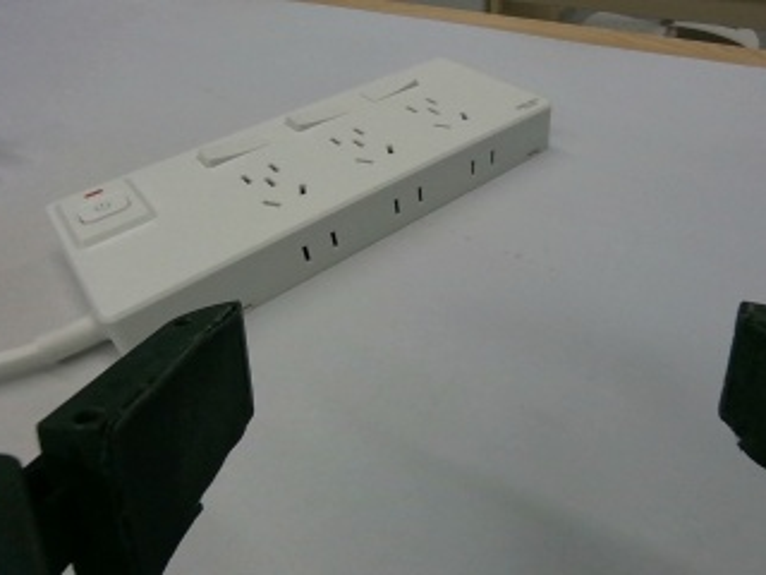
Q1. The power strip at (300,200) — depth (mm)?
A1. It's 201 mm away.

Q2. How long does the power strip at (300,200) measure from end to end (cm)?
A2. I'd put the power strip at (300,200) at 20.7 cm.

